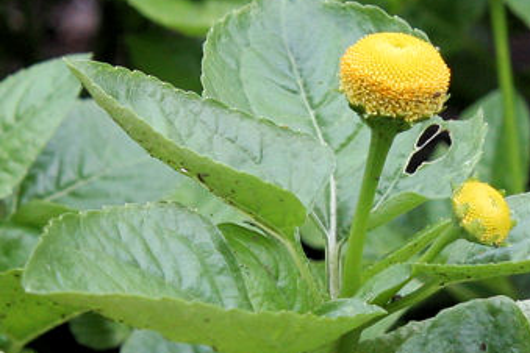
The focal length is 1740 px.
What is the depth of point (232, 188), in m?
0.291
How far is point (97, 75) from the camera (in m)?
0.290
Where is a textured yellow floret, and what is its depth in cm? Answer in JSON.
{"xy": [394, 77], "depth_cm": 28.5}
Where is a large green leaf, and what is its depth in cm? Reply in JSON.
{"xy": [174, 281], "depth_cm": 29.2}
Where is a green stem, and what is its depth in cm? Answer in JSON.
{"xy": [507, 92], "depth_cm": 44.6}
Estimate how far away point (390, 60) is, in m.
0.285
